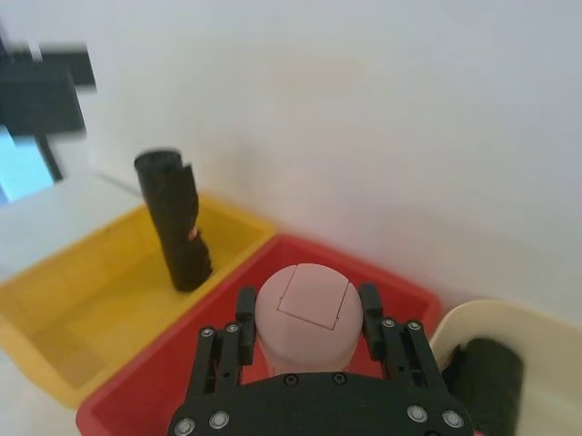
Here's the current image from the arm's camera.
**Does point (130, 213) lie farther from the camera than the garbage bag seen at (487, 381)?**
Yes.

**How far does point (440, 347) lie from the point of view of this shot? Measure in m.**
~0.279 meters.

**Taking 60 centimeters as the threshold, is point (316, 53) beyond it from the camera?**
No.

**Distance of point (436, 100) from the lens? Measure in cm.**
~26.2 centimeters.

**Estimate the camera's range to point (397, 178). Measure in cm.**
~32.1 centimeters.

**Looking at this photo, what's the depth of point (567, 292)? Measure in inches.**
~10.7 inches.

